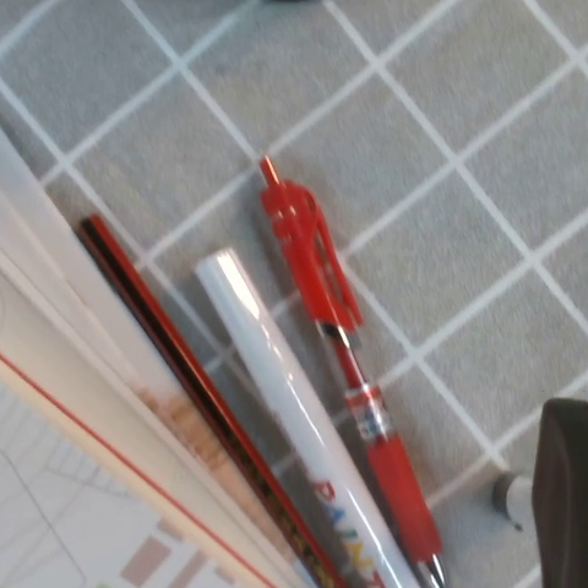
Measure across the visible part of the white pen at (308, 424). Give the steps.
True size ≈ 1.4 cm
Edge pixels: (287, 436), (327, 414)
Size in the image = √((327 - 287)² + (436 - 414)²) = 46 px
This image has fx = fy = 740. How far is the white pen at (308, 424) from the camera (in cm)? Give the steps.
Depth = focal length · true size / size in the image = 740 · 1.4 / 46 = 22.5 cm
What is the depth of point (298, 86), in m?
0.23
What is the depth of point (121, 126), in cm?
23.5
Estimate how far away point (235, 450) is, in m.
0.23
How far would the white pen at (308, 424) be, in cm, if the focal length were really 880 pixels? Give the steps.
Depth = focal length · true size / size in the image = 880 · 1.4 / 46 = 26.8 cm
